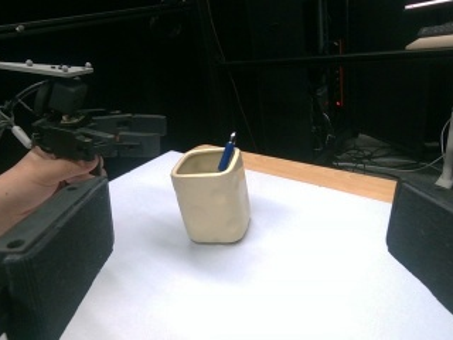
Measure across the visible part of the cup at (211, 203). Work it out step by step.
Real size ≈ 12.8 cm
Edge pixels: (204, 149), (217, 242)
Apparent size = √((217 − 204)² + (242 − 149)²) = 94 px
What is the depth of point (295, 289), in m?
0.32
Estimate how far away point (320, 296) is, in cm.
30.9
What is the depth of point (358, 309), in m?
0.29
